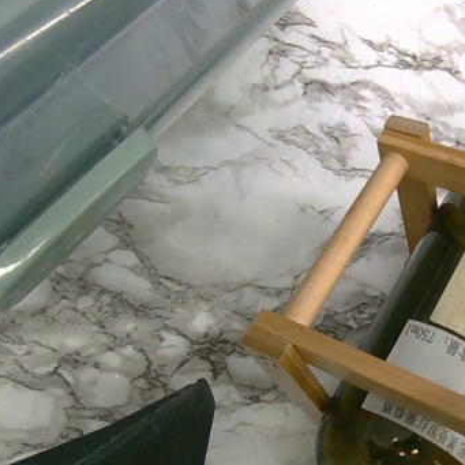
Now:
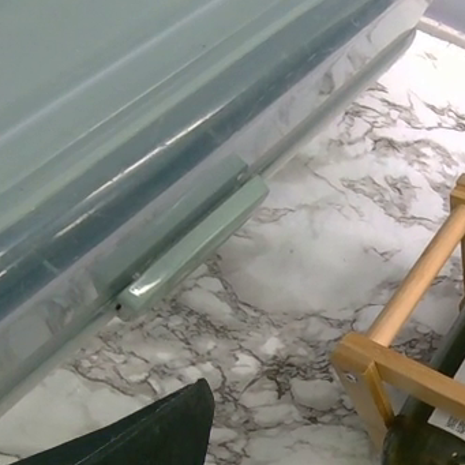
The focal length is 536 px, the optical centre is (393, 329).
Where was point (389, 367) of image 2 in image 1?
[309, 350]
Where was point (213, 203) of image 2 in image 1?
[83, 166]
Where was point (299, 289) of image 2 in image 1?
[228, 257]
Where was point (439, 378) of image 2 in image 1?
[367, 360]
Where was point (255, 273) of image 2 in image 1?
[176, 242]
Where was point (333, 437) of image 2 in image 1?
[278, 415]
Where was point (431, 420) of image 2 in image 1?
[365, 406]
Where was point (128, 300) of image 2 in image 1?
out of view
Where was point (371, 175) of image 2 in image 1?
[304, 123]
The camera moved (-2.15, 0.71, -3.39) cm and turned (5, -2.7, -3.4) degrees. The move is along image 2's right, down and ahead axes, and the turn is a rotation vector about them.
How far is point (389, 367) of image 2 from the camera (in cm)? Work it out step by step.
In image 1: (309, 350)
Lens distortion: small
Without the rotation = (309, 350) rotated by (-5, 2.7, 3.4) degrees = (332, 393)
Shift in x = 332 - 389 = -57 px
Pixels from centre = 332 - 393 = -61 px
Depth = (focal length · move right - pixels from centre · move ahead) / shift = (536 · (-2.15) - (-61) · (-3.39)) / (-57) = (-1152.4 - 206.79) / (-57) = -1359.19 / (-57) = 23.8 cm
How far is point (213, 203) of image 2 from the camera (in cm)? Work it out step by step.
In image 1: (83, 166)
Lens distortion: small
Without the rotation = (83, 166) rotated by (-5, 2.7, 3.4) degrees = (131, 203)
Shift in x = 131 - 213 = -82 px
Pixels from centre = 131 - 393 = -262 px
Depth = (focal length · move right - pixels from centre · move ahead) / shift = (536 · (-2.15) - (-262) · (-3.39)) / (-82) = (-1152.4 - 888.18) / (-82) = -2040.58 / (-82) = 24.9 cm
